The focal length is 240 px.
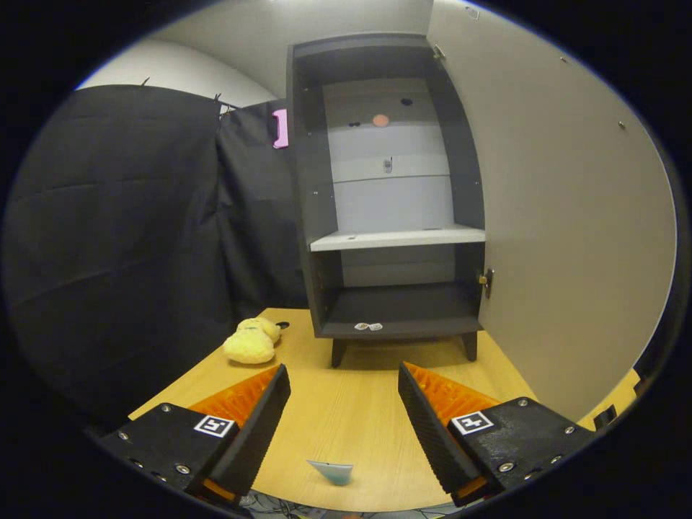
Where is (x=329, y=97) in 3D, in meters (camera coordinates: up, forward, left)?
(0.620, 0.607, 0.054)

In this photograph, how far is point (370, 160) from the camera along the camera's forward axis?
636mm

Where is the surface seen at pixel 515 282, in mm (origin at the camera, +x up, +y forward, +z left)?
(-34, 273, -242)

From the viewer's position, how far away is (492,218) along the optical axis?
33.3cm

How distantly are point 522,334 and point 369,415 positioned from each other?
281 millimetres

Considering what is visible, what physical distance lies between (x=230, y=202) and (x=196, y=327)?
664mm

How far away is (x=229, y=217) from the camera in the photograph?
97.1 cm

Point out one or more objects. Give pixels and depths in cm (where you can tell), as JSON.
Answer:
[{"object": "dark bottom board", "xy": [399, 307], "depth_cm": 49.0}, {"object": "wooden table", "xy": [348, 417], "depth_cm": 30.9}, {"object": "yellow plush toy", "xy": [252, 342], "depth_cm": 46.6}, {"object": "small pale blue triangular scrap", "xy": [331, 471]}, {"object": "small pale tag", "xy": [365, 326], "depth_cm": 42.1}, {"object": "light shelf", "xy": [397, 238], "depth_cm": 40.3}]

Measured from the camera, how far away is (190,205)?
0.885 m

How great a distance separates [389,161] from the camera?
2.059 ft

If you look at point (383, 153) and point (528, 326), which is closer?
point (528, 326)

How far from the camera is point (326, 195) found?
579 millimetres

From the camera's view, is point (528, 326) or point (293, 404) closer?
point (528, 326)

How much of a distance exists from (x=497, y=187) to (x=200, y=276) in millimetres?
1069

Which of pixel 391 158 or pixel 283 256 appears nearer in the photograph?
pixel 391 158

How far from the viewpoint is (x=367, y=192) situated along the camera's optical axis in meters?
0.659

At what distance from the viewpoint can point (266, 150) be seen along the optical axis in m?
1.049

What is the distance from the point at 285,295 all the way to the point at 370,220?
1.787ft
